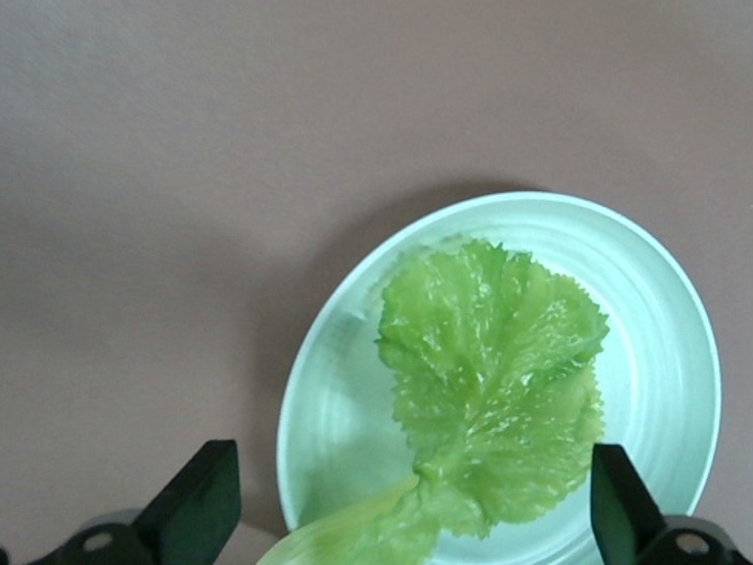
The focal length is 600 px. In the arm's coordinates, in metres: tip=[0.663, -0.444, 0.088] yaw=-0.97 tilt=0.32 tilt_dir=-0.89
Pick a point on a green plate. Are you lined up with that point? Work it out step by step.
Green plate: pixel (343, 451)
Spot straight below the gripper: (361, 388)
Offset right in the image ~ -0.008 m
Offset up in the image ~ -0.025 m
Image right, in the arm's axes = (cos(yaw), sin(yaw)) = (cos(-0.97), sin(-0.97)) = (0.565, -0.825)
Image up, in the arm's axes = (-sin(yaw), cos(yaw)) = (0.825, 0.565)
Move = offset right * image right + offset up * image up = -0.008 * (0.565, -0.825) + (-0.025) * (0.825, 0.565) = (-0.025, -0.008) m
Goal = tip + move = (0.663, -0.444) + (-0.025, -0.008) = (0.638, -0.452) m
Distance to move = sqrt((-0.025)**2 + (-0.008)**2) = 0.026 m
Lined up (within 0.02 m)? 0.026 >= 0.02, so no
